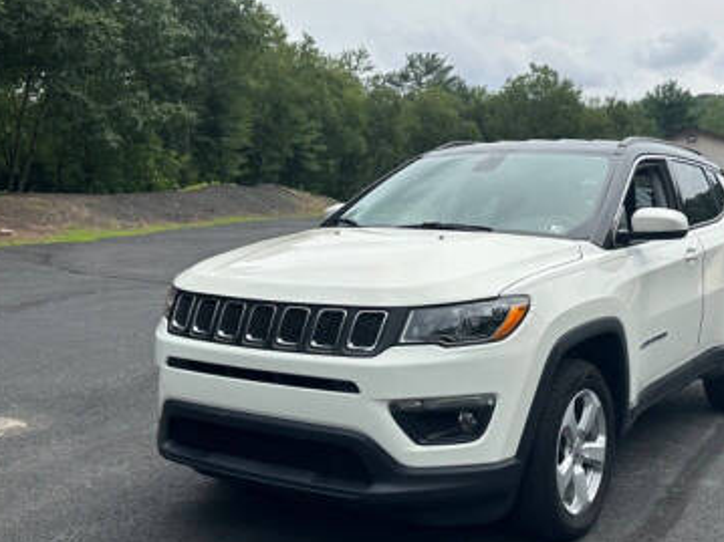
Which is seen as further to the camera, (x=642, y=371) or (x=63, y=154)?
(x=63, y=154)

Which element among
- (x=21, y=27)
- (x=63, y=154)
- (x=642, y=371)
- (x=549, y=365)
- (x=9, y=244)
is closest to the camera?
(x=549, y=365)

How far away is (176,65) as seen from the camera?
42801 millimetres

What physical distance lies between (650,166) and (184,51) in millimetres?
46481

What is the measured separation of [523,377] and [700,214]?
2877 millimetres

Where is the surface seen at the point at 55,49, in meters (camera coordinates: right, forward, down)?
(-10.06, 33.10, -7.34)

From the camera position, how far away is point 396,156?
259ft

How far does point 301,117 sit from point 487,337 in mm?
59675

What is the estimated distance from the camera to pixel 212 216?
43729 mm

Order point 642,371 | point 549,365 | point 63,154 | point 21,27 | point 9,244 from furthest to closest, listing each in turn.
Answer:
point 63,154
point 21,27
point 9,244
point 642,371
point 549,365

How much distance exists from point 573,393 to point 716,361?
228cm

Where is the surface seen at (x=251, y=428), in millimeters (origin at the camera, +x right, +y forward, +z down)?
(-423, 3809, 608)

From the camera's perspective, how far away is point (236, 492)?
4894 mm

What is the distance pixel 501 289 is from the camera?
12.3ft

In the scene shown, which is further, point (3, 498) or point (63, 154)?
point (63, 154)

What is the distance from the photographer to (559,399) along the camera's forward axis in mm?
3948

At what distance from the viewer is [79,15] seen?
32.3 metres

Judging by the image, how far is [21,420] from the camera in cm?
654

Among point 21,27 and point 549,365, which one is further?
point 21,27

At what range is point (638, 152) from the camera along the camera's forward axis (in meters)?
5.29

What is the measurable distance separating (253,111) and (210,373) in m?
56.1

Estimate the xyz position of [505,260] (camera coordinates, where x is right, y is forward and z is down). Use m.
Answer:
(0.60, 3.99, -0.04)

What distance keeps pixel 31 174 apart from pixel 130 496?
47.2 metres
